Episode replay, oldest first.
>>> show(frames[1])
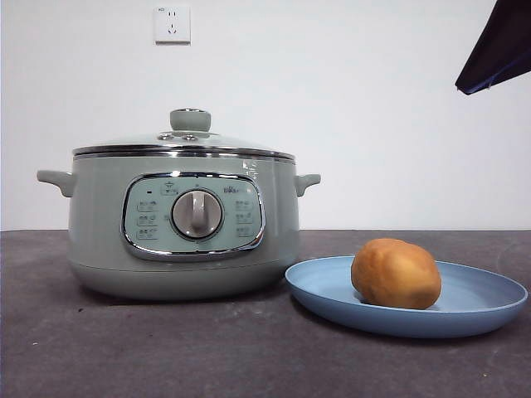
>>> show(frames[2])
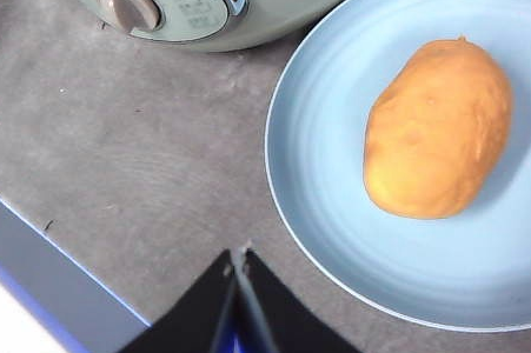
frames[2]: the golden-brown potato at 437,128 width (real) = 6.0 centimeters.
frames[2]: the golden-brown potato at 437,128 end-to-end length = 8.8 centimeters.
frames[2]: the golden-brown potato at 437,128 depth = 23.5 centimeters.
